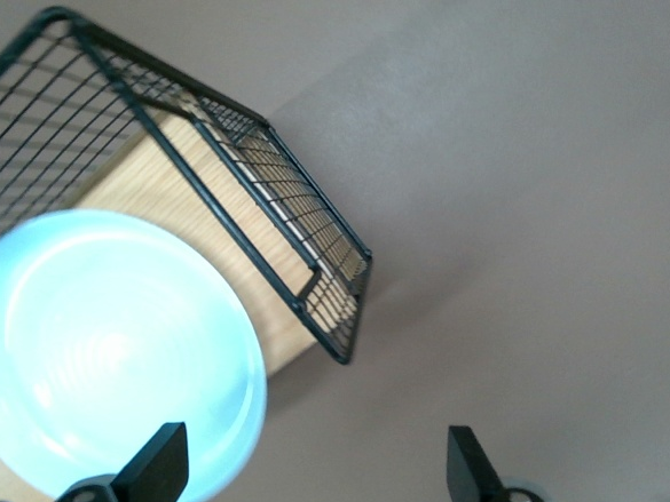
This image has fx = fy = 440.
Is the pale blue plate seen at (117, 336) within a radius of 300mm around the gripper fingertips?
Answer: yes
